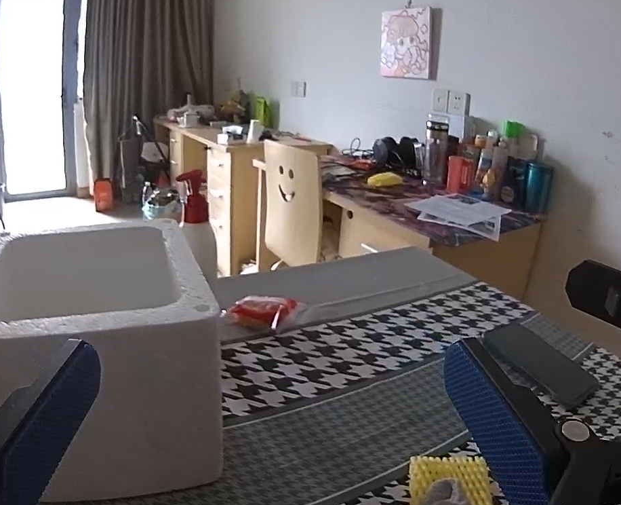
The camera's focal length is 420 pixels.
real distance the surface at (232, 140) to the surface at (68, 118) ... 2.293 m
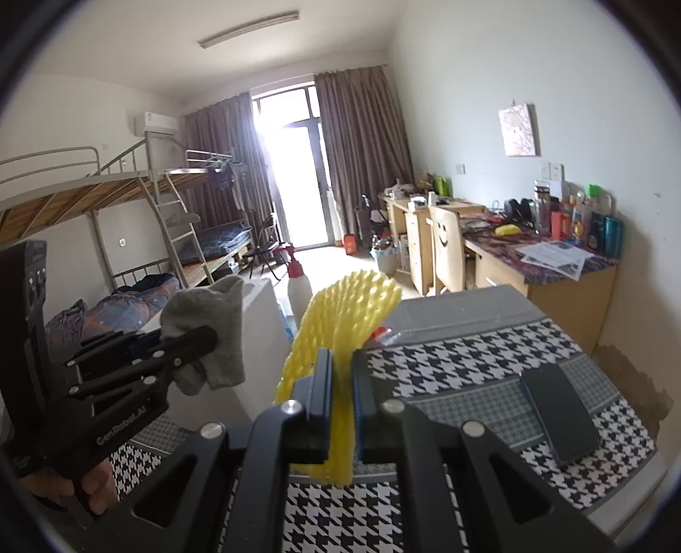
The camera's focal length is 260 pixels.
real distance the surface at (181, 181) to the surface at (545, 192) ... 3.178 m
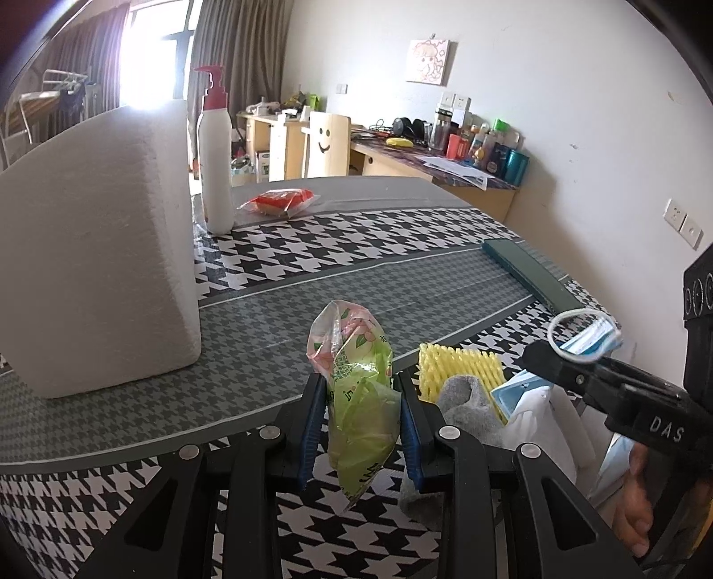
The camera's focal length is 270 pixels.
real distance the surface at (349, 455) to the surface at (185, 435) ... 0.111 m
